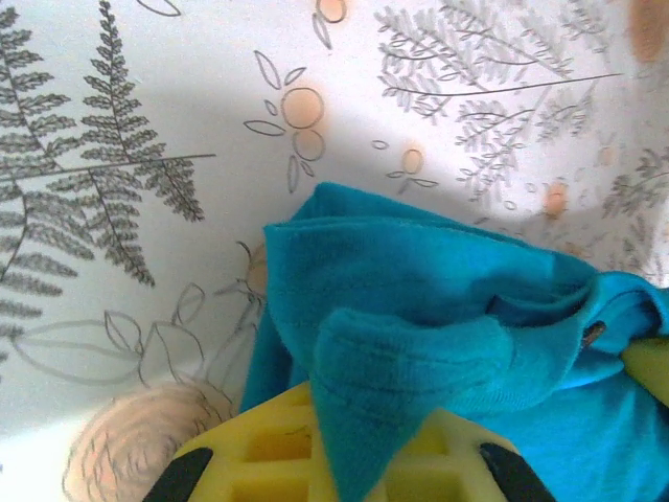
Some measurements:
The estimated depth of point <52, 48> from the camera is 8.1 centimetres.
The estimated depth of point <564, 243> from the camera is 19.5 centimetres.
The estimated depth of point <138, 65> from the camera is 9.0 centimetres.
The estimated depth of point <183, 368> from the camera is 10.4 centimetres.
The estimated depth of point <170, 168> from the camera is 9.6 centimetres.
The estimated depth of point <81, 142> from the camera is 8.6 centimetres.
